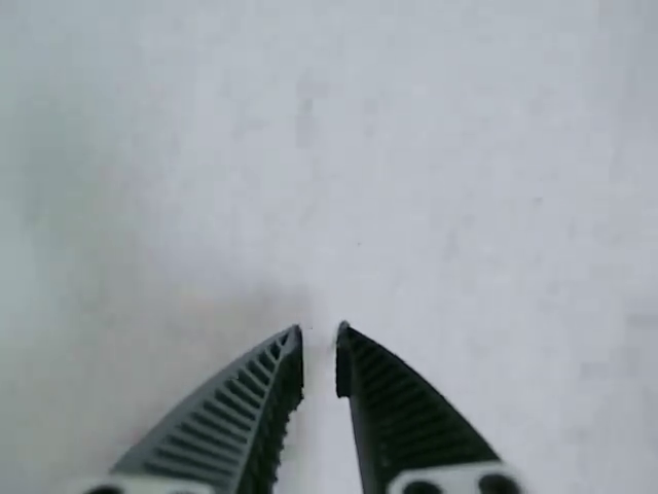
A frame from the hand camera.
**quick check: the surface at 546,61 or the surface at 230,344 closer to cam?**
the surface at 230,344

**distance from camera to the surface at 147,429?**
14.6cm

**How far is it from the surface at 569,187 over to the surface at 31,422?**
19.4cm

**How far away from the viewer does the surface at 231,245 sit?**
16.2cm

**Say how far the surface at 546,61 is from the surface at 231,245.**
13.6cm

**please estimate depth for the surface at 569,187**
16.2cm

